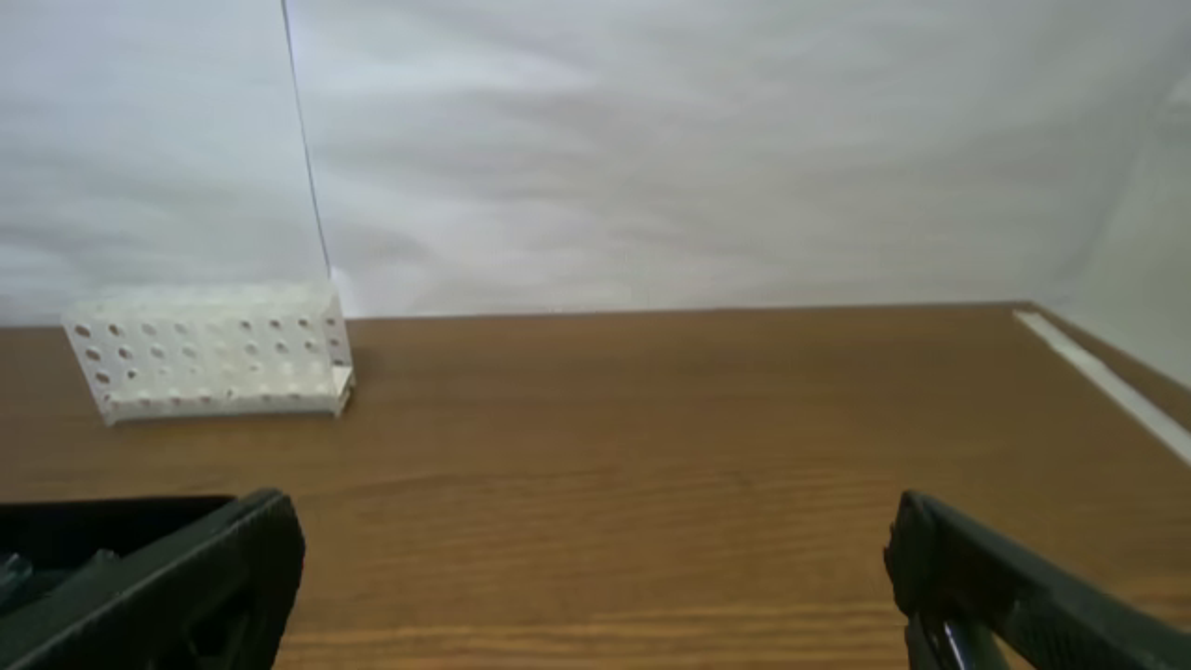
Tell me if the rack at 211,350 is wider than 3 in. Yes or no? yes
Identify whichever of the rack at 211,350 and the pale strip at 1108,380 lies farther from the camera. the pale strip
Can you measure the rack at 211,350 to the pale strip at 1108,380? around 73.9 cm
